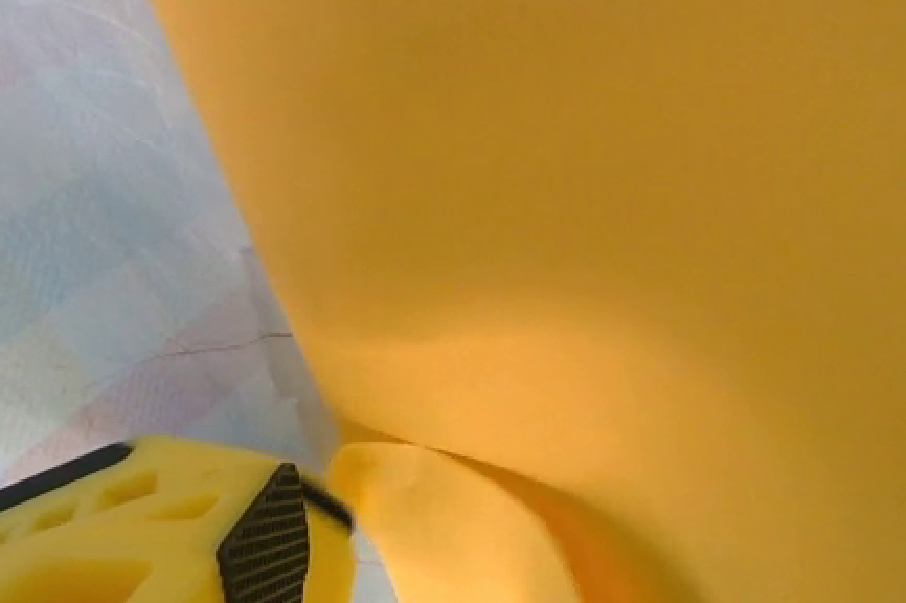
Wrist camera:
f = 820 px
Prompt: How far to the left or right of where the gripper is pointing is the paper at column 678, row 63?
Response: right by 13 millimeters

